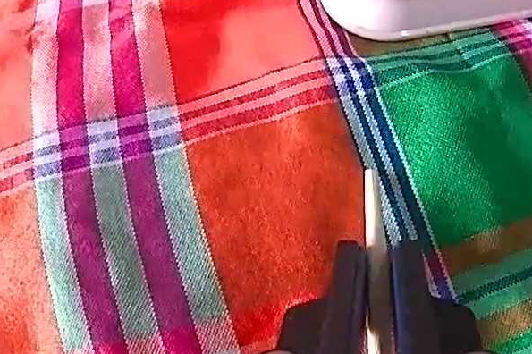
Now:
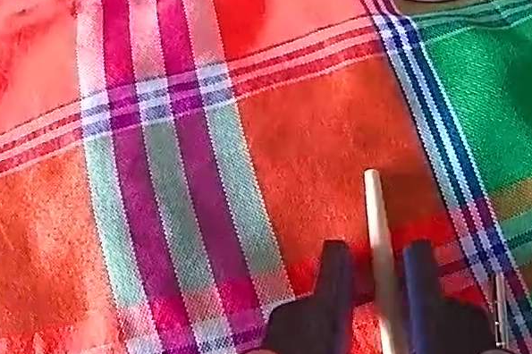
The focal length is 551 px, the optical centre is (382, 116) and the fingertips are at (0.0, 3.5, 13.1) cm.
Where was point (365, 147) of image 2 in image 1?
[313, 197]
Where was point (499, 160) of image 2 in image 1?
[451, 213]
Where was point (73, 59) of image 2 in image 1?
[28, 96]
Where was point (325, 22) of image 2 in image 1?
[278, 65]
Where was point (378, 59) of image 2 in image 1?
[330, 105]
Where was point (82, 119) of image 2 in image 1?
[34, 159]
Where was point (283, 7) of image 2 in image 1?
[237, 47]
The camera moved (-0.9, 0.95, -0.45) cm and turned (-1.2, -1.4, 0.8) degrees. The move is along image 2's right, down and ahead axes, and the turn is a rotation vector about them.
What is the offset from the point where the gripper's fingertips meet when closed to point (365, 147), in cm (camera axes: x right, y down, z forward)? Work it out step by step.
In image 1: (313, 197)
Lens distortion: small
With the camera's turn undone = (313, 197) rotated by (1.2, 1.4, -0.8) degrees = (328, 186)
Shift in y = 186 - 147 = 39 px
Pixels from centre = 186 - 116 = 70 px
Depth = (focal length · move down - pixels from centre · move ahead) / shift = (551 · 0.95 - 70 · (-0.45)) / 39 = (523.45 - (-31.5)) / 39 = 554.95 / 39 = 14.2 cm
Right of the camera = (x - centre x) · depth / focal length = (365 - 382) · 14.2 / 551 = -0.4 cm
Down from the camera = (y - centre y) · depth / focal length = (147 - 116) · 14.2 / 551 = 0.8 cm
Offset = (right, down, depth) - fingertips = (-0.4, 0.8, 14.2) - (0.0, 3.5, 13.1) = (-0.4, -2.7, 1.1) cm
Would the fingertips close on that exact spot? no
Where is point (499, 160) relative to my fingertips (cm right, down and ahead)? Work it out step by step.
In image 1: (451, 213)
Lens distortion: small
With the camera's turn undone = (451, 213) rotated by (1.2, 1.4, -0.8) degrees = (466, 200)
Shift in y = 200 - 160 = 40 px
Pixels from centre = 200 - 116 = 84 px
Depth = (focal length · move down - pixels from centre · move ahead) / shift = (551 · 0.95 - 84 · (-0.45)) / 40 = (523.45 - (-37.8)) / 40 = 561.25 / 40 = 14.0 cm
Right of the camera = (x - centre x) · depth / focal length = (499 - 382) · 14.0 / 551 = 3.0 cm
Down from the camera = (y - centre y) · depth / focal length = (160 - 116) · 14.0 / 551 = 1.1 cm
Offset = (right, down, depth) - fingertips = (3.0, 1.1, 14.0) - (0.0, 3.5, 13.1) = (3.0, -2.4, 0.9) cm
Would the fingertips close on that exact spot? no
